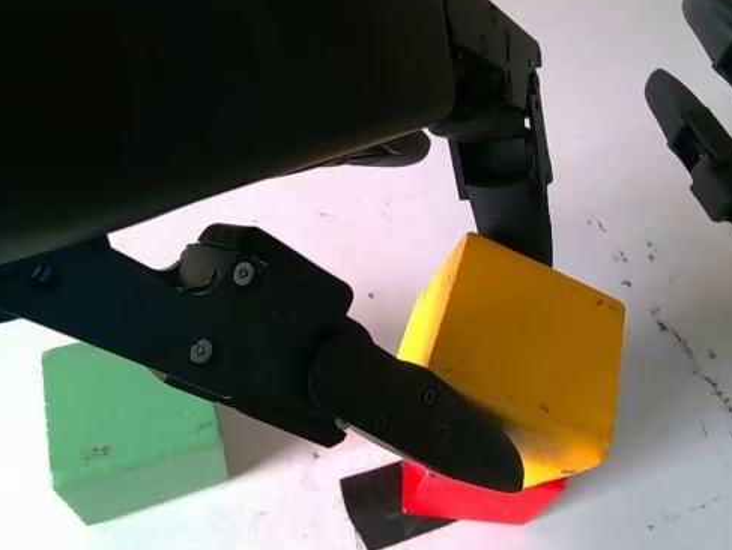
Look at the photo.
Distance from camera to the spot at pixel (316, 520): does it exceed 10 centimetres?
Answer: Yes
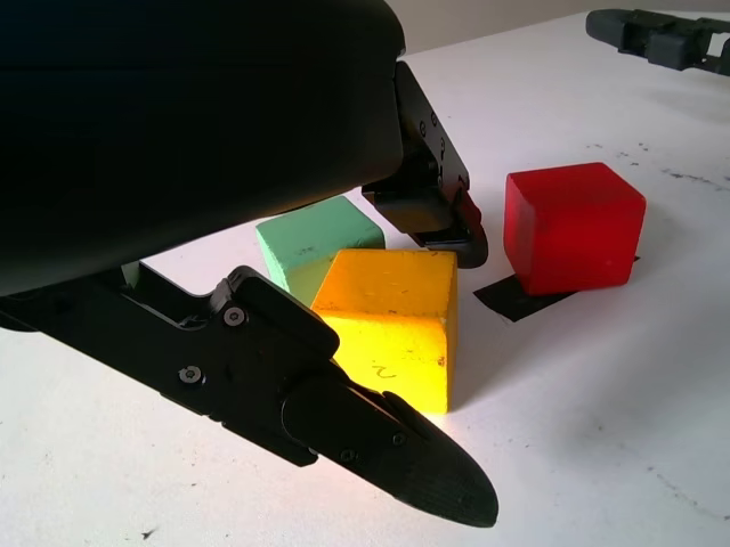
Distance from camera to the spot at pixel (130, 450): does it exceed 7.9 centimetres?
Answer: Yes
